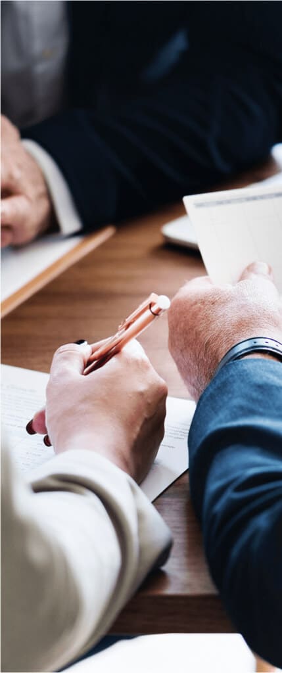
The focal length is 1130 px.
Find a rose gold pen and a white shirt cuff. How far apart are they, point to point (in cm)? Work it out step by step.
Rose gold pen: at (121, 336), depth ≈ 71.5 cm
White shirt cuff: at (56, 189), depth ≈ 105.6 cm
Offset in the image plane ≈ 15.3 cm
Depth offset = 105.6 - 71.5 = 34.1 cm
Distance = √(offset in the image plane² + depth offset²) = √(15.3² + 34.1²) = 37.4 cm
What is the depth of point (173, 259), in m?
0.963
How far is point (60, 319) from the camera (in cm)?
88.4
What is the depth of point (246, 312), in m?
0.739
